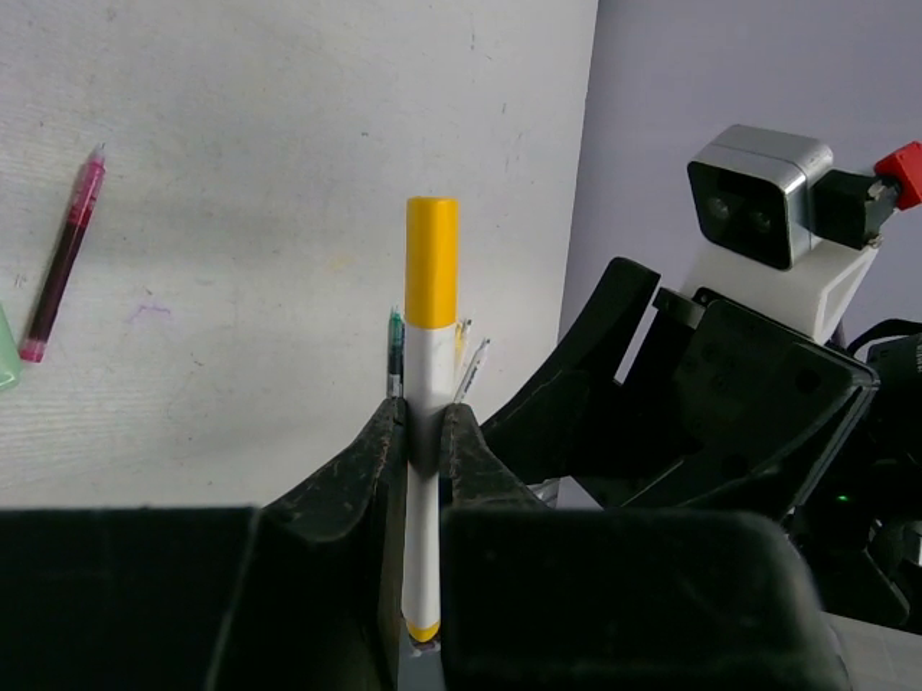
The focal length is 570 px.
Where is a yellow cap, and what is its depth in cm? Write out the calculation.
Location: (430, 298)
Opposite edges: (431, 197), (431, 328)
Span in the image = 328 - 197 = 131 px
True span: about 3.0 cm
Distance from the camera = focal length * true span / span in the image = 570 * 3.0 / 131 = 13.1 cm
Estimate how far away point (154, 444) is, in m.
0.359
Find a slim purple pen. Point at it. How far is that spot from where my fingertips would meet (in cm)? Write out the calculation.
Where the fingertips would meet: pixel (429, 414), depth: about 14.9 cm
Slim purple pen: pixel (94, 172), depth: about 30.1 cm
Ahead = object depth - fingertip depth = 30.1 - 14.9 = 15.2 cm
Right of the fingertips: about -18.6 cm
Down from the fingertips: about -11.3 cm
Straight-line distance = sqrt(ahead^2 + right^2 + down^2) = sqrt(15.2^2 + (-18.6)^2 + (-11.3)^2) = 26.5 cm
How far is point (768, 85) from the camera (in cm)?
68.1
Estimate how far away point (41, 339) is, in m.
0.294
